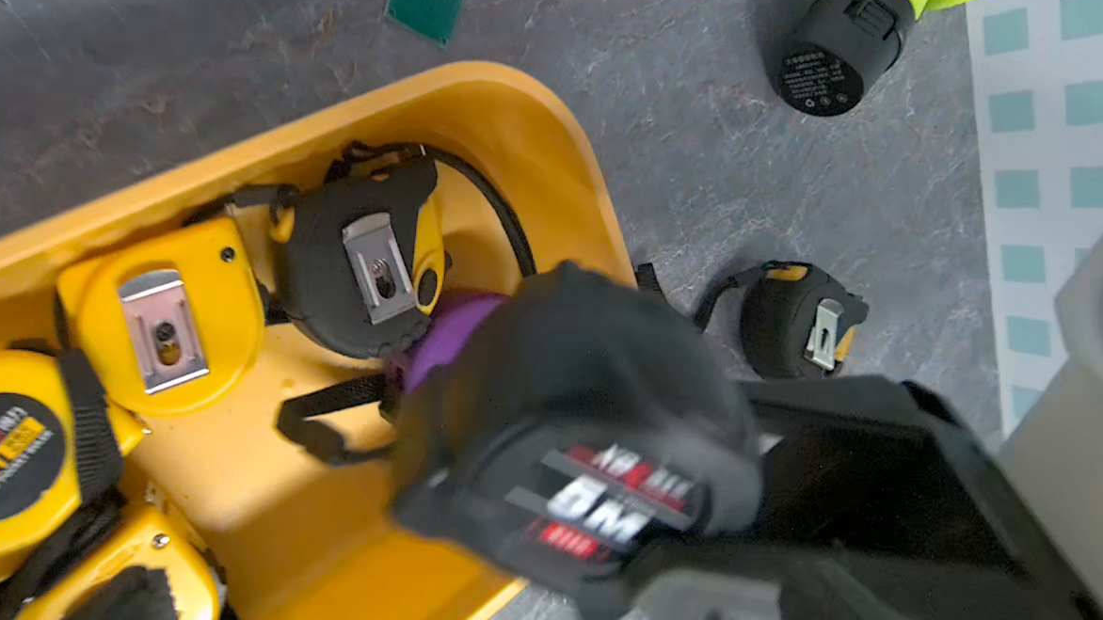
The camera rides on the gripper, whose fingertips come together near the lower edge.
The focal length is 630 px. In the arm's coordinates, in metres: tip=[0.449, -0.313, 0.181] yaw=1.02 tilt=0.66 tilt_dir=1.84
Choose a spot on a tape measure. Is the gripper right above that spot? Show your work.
Tape measure: at (570, 444)
Spot straight below the gripper: (258, 397)
Gap right in the image ≈ 0.029 m
Gap up in the image ≈ 0.017 m (measured parallel to the ground, though from here the point appears below the landing spot)
Image right, in the arm's axes = (cos(yaw), sin(yaw)) = (cos(1.02), sin(1.02)) = (0.523, 0.852)
Image up, in the arm's axes = (-sin(yaw), cos(yaw)) = (-0.852, 0.523)
Move = gap right × image right + gap up × image up = 0.029 × (0.523, 0.852) + 0.017 × (-0.852, 0.523) = (0.001, 0.034) m
Target = tip + move = (0.449, -0.313) + (0.001, 0.034) = (0.450, -0.279) m
Distance to move = √(0.001² + 0.034²) = 0.034 m
Lined up (within 0.02 m)? 0.034 ≥ 0.02, so no
